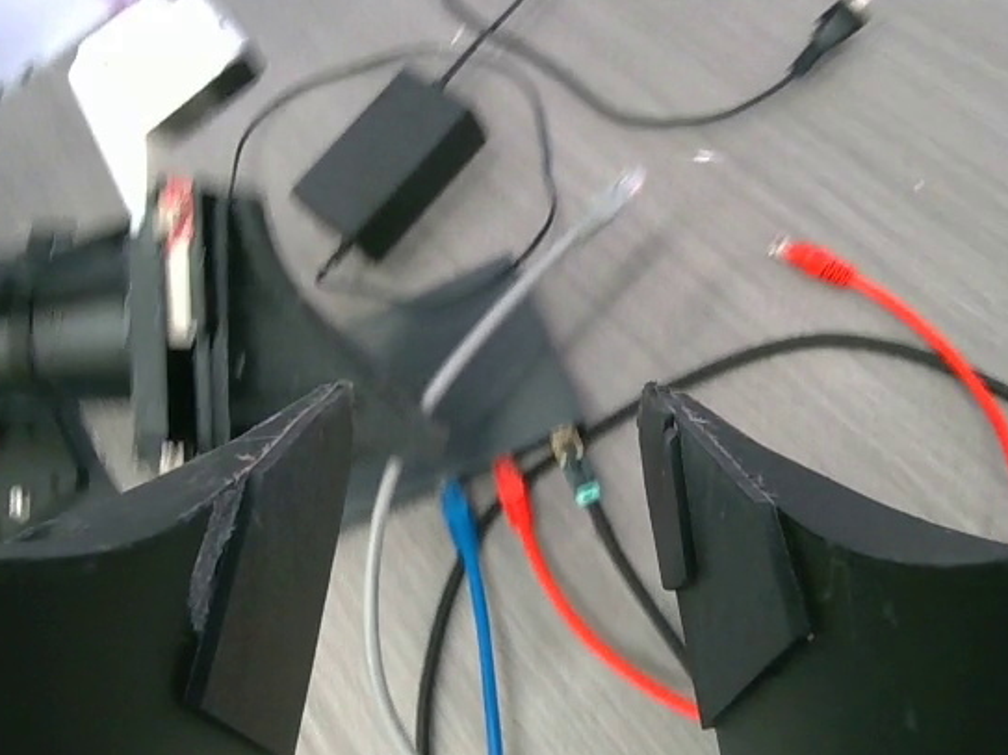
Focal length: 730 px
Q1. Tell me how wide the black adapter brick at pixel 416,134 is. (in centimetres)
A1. 6.4 cm

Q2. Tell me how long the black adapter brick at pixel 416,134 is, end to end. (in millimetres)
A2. 101 mm

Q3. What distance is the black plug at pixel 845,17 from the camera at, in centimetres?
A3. 39.3 cm

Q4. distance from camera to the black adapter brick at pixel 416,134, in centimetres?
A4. 41.2 cm

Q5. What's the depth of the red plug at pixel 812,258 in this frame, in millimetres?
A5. 361 mm

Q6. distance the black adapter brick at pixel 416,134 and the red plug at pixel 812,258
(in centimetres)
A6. 22.3 cm

